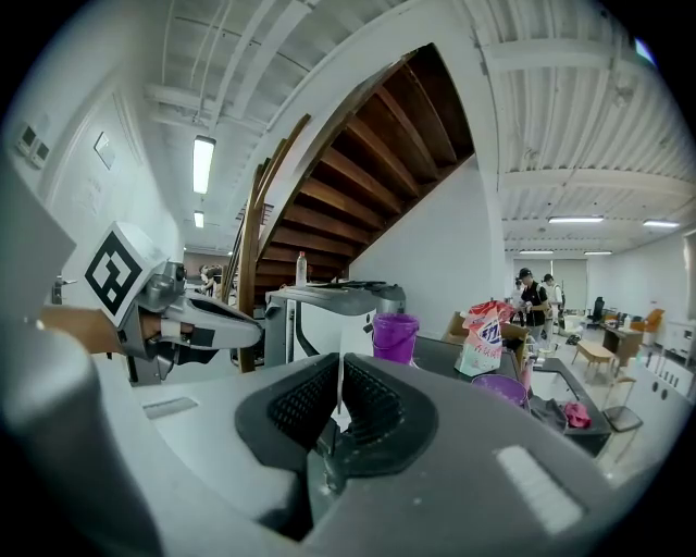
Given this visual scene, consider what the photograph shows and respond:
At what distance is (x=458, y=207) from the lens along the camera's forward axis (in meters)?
1.398

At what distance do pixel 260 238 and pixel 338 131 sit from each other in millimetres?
1168

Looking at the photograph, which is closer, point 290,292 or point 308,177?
point 290,292

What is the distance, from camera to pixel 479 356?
405mm

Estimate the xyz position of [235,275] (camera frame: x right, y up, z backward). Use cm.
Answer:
(-180.7, -4.9, -242.4)

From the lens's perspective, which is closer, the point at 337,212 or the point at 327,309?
the point at 327,309

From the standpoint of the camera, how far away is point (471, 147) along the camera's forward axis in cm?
118.2

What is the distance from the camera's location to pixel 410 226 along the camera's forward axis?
172.2cm

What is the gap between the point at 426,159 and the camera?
1.202 metres

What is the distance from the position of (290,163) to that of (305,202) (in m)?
0.359

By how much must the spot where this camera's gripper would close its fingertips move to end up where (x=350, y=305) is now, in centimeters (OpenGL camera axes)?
(3.4, -10.9, -71.0)

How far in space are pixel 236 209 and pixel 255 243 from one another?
84.56 inches

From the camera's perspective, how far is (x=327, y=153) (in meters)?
0.977

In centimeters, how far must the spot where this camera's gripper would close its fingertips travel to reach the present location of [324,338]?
72.8

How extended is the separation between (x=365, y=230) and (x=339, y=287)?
1.181m

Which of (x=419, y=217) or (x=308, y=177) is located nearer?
(x=308, y=177)

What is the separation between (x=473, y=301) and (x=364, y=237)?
4.480 ft

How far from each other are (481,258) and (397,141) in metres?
1.250

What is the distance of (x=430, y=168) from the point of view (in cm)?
130.2

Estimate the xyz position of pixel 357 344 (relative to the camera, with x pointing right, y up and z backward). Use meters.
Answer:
(0.009, -0.056, -0.123)

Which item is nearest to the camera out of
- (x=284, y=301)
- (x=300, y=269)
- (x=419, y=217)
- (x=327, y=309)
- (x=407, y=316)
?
(x=407, y=316)

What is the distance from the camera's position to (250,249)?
4.897 feet

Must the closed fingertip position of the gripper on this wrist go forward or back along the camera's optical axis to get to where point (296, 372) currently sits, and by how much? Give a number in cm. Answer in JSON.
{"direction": "back", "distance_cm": 3.1}

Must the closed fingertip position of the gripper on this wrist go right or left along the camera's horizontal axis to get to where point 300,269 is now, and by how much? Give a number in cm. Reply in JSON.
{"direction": "left", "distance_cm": 27.6}

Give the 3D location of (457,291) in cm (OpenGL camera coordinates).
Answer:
(107.5, -17.5, -139.9)

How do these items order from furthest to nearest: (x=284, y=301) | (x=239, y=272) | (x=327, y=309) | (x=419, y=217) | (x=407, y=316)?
(x=419, y=217) → (x=239, y=272) → (x=284, y=301) → (x=327, y=309) → (x=407, y=316)

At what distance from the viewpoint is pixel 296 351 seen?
2.671 feet
